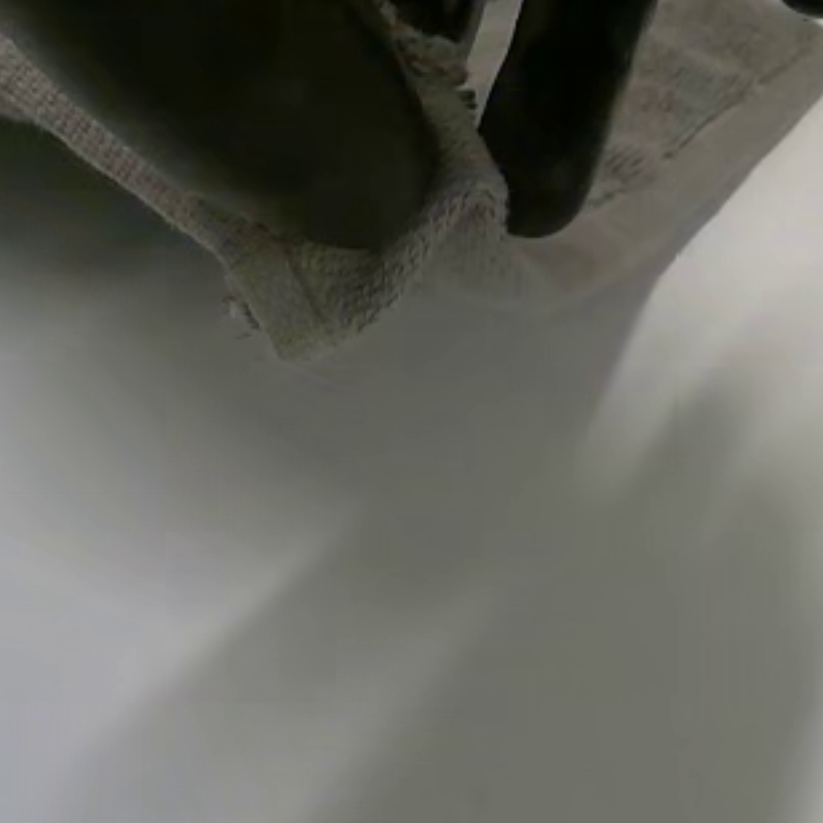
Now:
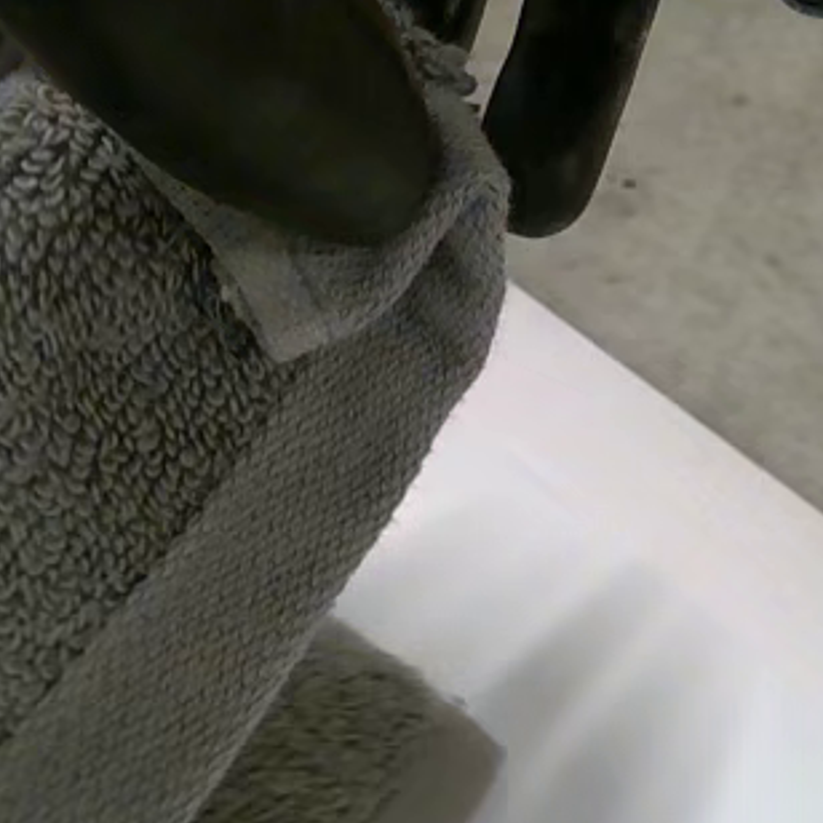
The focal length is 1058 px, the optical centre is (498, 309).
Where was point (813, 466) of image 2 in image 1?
out of view
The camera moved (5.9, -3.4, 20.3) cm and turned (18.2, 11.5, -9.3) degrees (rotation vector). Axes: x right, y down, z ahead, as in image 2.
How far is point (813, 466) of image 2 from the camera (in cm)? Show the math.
Match in image 1: out of view, so can't triangulate
Depth ≈ 50.3 cm
